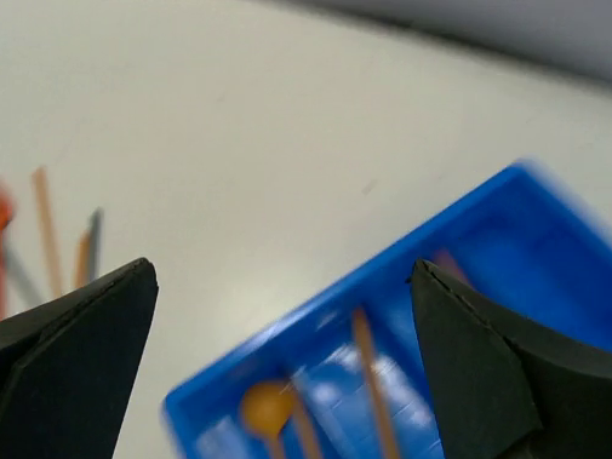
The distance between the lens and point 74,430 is 3.8 inches.
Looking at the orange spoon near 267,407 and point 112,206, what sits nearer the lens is the orange spoon near 267,407.
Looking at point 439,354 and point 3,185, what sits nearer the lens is point 439,354.
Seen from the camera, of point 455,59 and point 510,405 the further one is point 455,59.
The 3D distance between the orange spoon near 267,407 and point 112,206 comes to 10.6 inches.
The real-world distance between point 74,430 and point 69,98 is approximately 22.5 inches.
